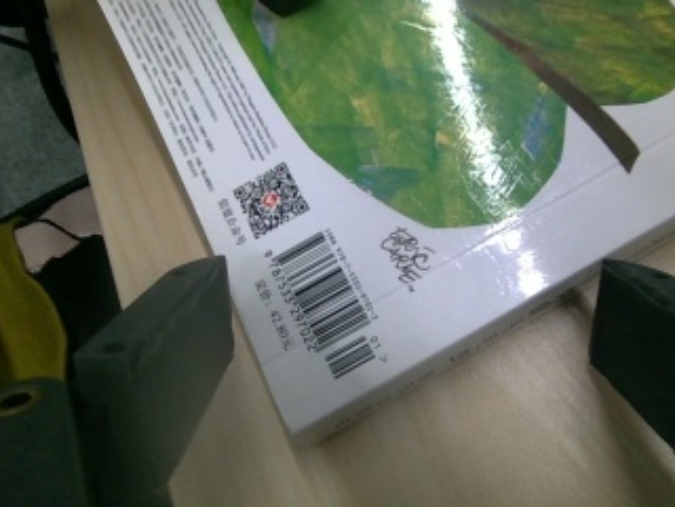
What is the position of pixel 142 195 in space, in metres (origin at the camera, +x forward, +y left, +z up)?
(0.152, 0.062, 0.019)

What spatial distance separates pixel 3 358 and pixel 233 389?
147 millimetres

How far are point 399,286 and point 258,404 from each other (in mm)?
51

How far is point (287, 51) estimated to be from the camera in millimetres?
113

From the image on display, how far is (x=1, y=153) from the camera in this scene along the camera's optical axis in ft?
4.523

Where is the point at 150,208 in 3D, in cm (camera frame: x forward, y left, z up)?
(14.8, 5.8, 1.4)

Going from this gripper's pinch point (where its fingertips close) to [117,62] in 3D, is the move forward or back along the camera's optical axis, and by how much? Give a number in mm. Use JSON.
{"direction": "forward", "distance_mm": 78}

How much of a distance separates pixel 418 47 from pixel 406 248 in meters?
0.046

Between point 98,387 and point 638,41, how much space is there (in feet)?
0.414

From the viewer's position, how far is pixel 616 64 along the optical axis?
0.327ft

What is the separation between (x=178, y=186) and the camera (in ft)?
0.492

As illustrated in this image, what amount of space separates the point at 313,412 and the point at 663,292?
2.47 inches

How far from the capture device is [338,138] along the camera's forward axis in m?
0.099

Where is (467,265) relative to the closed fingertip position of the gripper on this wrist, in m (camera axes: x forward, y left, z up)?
(-0.026, -0.008, 0.006)

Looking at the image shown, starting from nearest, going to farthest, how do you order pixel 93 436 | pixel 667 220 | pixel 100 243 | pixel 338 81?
pixel 93 436, pixel 667 220, pixel 338 81, pixel 100 243

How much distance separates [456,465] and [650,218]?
63 mm

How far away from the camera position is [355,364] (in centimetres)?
8.5

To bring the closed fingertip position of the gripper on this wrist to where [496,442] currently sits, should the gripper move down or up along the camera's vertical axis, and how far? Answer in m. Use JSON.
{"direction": "down", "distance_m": 0.032}

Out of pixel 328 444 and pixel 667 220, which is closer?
pixel 667 220

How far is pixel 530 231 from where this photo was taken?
85 mm

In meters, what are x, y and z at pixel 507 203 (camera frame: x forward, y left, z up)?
(0.087, -0.033, 0.010)

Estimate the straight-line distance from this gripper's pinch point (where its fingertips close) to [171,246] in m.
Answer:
0.072

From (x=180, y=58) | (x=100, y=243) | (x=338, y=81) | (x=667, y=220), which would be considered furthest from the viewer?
(x=100, y=243)

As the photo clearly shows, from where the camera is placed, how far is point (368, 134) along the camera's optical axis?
97 mm

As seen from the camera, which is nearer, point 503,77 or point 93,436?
point 93,436

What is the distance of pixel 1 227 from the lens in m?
0.266

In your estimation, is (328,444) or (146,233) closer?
(328,444)
